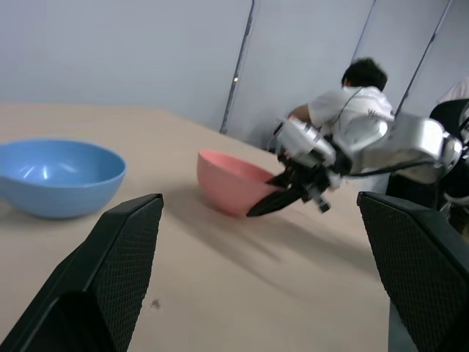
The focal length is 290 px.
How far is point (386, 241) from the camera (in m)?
0.084
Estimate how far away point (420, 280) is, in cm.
6.8
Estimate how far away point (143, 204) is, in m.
0.087
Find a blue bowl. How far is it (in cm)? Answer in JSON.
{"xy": [51, 179], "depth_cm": 35.1}
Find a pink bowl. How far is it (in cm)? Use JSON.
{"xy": [230, 181], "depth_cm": 35.9}
